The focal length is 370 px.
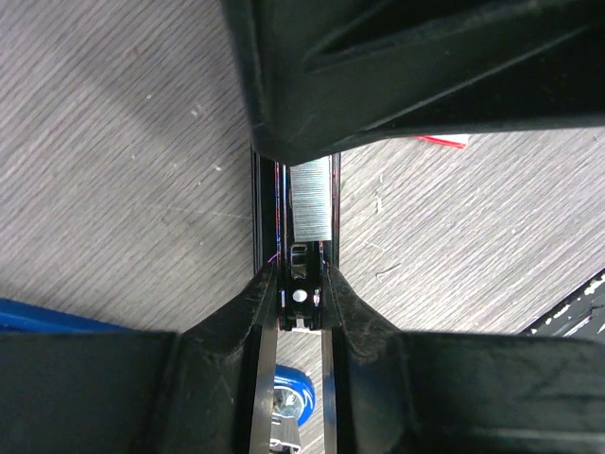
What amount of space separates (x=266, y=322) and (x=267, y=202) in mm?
67

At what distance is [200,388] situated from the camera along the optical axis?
40 millimetres

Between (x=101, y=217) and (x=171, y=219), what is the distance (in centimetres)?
2.7

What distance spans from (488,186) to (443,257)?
0.04 metres

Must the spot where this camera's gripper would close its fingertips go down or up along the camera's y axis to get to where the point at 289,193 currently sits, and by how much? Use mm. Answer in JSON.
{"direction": "up", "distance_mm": 29}

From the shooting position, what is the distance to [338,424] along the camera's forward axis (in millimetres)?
67

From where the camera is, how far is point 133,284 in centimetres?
15.9

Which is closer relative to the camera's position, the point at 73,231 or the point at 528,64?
the point at 528,64

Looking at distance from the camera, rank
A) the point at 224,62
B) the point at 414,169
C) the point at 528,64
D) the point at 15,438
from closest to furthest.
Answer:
the point at 15,438 < the point at 528,64 < the point at 224,62 < the point at 414,169

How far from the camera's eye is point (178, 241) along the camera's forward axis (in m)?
0.16

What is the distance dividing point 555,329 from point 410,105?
0.679ft

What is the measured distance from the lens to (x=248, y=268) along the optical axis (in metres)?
0.17

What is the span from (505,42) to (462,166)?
126mm

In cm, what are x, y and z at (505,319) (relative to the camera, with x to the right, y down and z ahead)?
(11.0, 4.9, 19.9)

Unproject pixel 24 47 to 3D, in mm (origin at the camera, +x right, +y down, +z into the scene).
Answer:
(-95, -62, 125)

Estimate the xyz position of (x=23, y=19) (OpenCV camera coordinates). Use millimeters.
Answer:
(-93, -70, 123)

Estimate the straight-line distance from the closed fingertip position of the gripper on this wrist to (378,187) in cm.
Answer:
5.1

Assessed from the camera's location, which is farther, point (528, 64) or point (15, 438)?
point (528, 64)

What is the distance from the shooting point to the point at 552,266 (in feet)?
0.63

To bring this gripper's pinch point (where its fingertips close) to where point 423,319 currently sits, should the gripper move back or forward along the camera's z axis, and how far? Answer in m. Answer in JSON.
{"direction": "forward", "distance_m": 0.041}

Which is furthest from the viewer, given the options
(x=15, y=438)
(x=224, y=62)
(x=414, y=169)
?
(x=414, y=169)

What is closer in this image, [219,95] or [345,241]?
[219,95]

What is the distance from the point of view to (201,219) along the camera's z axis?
15.5cm

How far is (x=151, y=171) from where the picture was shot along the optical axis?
0.14 meters

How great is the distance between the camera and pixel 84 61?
12.9 centimetres

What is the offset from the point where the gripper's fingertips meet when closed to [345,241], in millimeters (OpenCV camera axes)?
(22, -11, 19)

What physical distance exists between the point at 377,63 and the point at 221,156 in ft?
0.34
